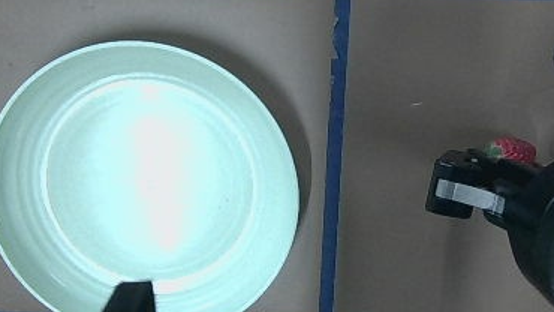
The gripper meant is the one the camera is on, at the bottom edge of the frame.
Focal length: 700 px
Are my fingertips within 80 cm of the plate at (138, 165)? yep
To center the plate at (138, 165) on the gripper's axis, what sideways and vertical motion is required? left 13.1 cm, down 4.5 cm
